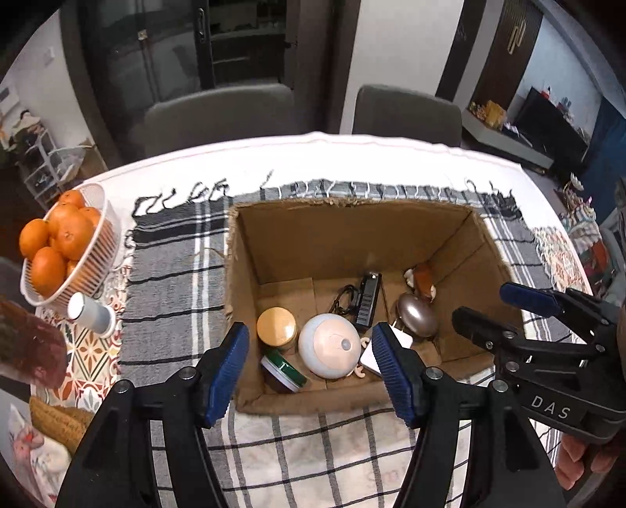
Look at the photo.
Is it point (451, 355) or the box seen at (352, 218) that's farther from the camera?
a. the box seen at (352, 218) b. point (451, 355)
Answer: b. point (451, 355)
Distance from the dropped tin seen at (283, 369) to the box seen at (352, 218)?
a. 27.2 inches b. 16.6 inches c. 6.2 inches d. 10.1 inches
Answer: c. 6.2 inches
Could you estimate how far the dropped tin seen at (283, 369) is from the camera?
a. 12.5 inches b. 8.7 inches c. 17.9 inches d. 25.8 inches
Answer: b. 8.7 inches
Quick check: how far is point (375, 74) from point (451, 355)?
a. 25.2 inches b. 80.7 inches c. 37.1 inches d. 54.7 inches
Answer: d. 54.7 inches
depth from camera for point (330, 84)
a. 27.3 inches b. 68.2 inches c. 43.1 inches
Answer: c. 43.1 inches
Camera distance of point (375, 74)?
a. 79.7 inches b. 38.6 inches
Answer: b. 38.6 inches
